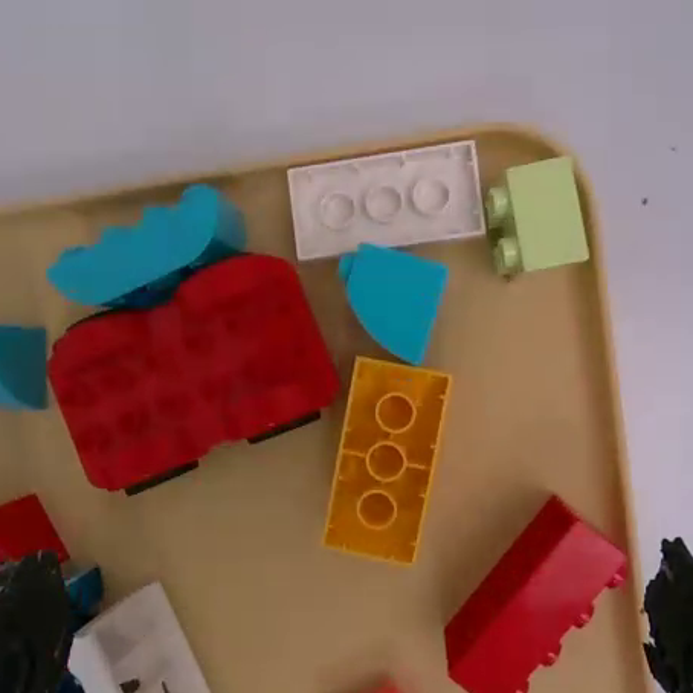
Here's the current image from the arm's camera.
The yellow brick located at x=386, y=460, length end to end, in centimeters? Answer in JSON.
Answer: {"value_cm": 7}
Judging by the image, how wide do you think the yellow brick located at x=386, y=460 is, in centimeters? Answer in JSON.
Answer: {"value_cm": 3}
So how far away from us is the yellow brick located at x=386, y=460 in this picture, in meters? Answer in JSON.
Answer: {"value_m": 0.20}
